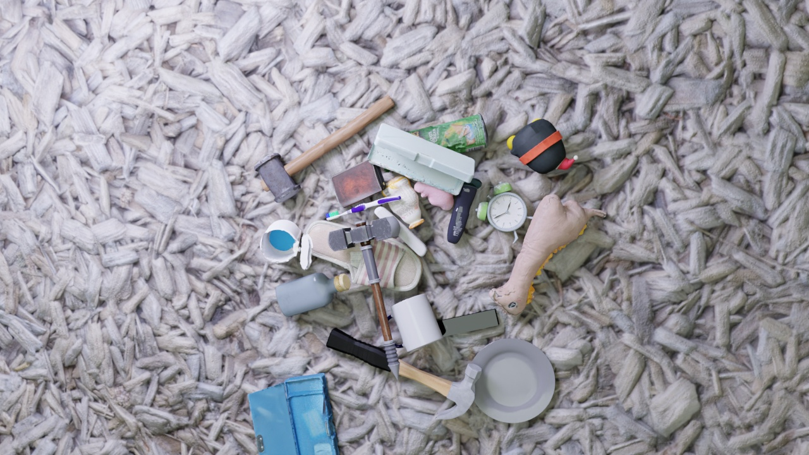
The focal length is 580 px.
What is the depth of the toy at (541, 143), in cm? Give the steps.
Edge pixels: (533, 120), (567, 169)
Actual span parallel to the image plane ≈ 11.6 cm
Apparent span = √((567 − 533)² + (169 − 120)²) = 60 px
Distance = focal length × actual span ÷ apparent span = 580 × 11.6 ÷ 60 = 112.1 cm
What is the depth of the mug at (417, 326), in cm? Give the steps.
Edge pixels: (405, 299), (425, 345)
Actual span parallel to the image plane ≈ 10.3 cm
Apparent span = √((425 − 405)² + (345 − 299)²) = 50 px
Distance = focal length × actual span ÷ apparent span = 580 × 10.3 ÷ 50 = 119.5 cm
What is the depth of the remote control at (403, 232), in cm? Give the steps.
Edge pixels: (375, 207), (425, 254)
Actual span parallel to the image plane ≈ 14.1 cm
Apparent span = √((425 − 375)² + (254 − 207)²) = 69 px
Distance = focal length × actual span ÷ apparent span = 580 × 14.1 ÷ 69 = 118.5 cm
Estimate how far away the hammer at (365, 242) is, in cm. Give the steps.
Edge pixels: (393, 216), (392, 373)
Actual span parallel to the image plane ≈ 31.3 cm
Apparent span = √((393 − 392)² + (373 − 216)²) = 157 px
Distance = focal length × actual span ÷ apparent span = 580 × 31.3 ÷ 157 = 115.6 cm
